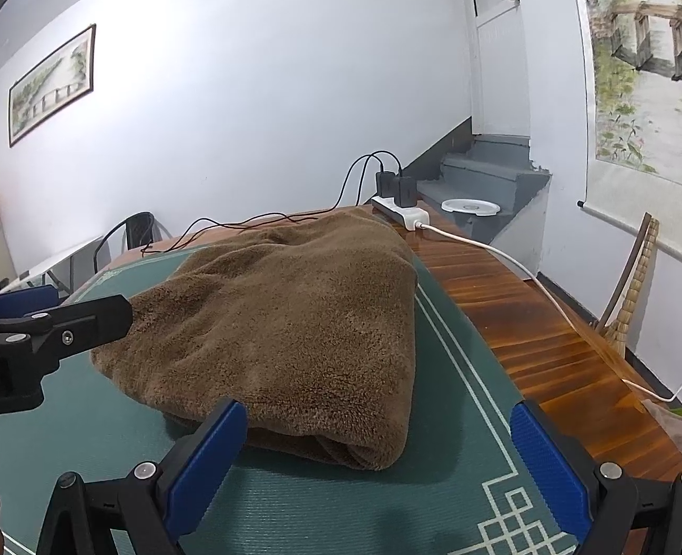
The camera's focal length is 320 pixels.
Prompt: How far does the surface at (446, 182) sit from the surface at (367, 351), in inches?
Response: It comes to 84.0 inches.

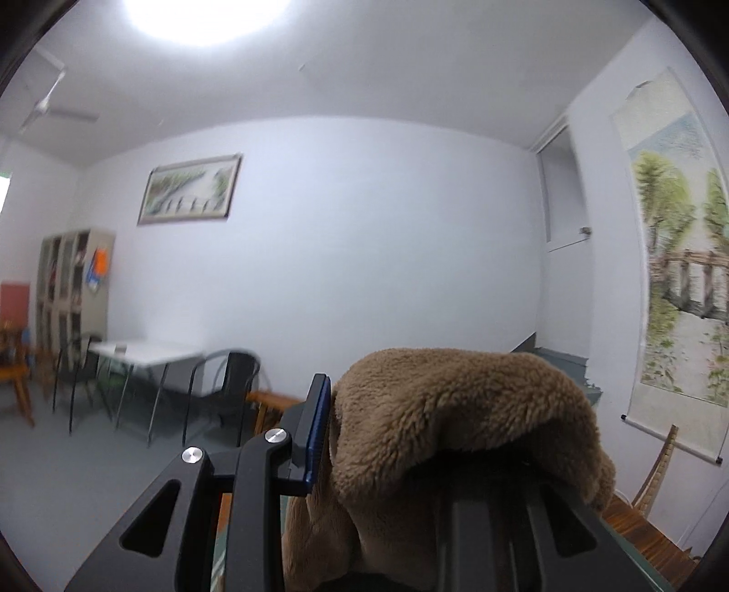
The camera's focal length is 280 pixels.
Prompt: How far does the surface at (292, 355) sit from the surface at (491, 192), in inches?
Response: It comes to 86.7 inches.

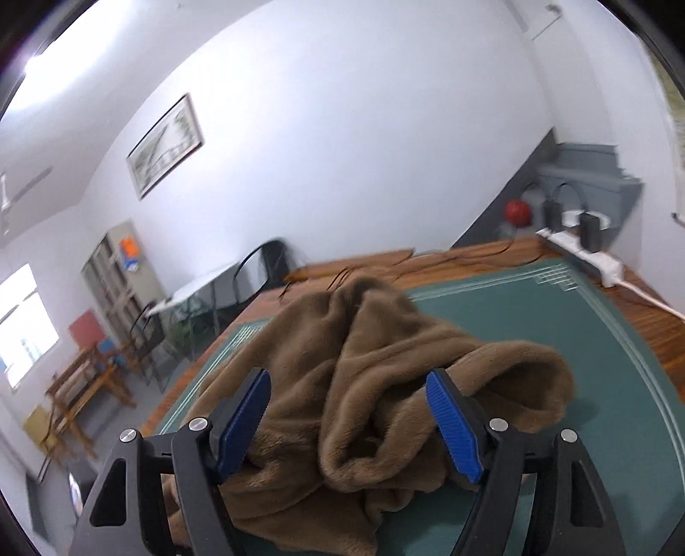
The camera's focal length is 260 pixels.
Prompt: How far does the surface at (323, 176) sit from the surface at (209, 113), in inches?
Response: It comes to 49.3 inches.

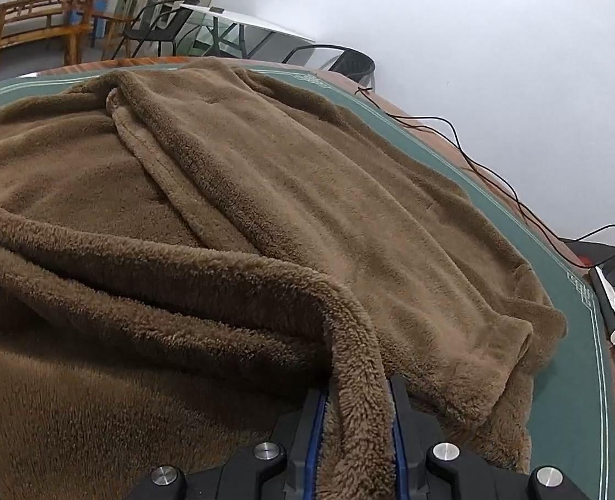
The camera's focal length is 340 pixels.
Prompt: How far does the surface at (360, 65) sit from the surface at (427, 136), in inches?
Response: It comes to 63.1 inches.

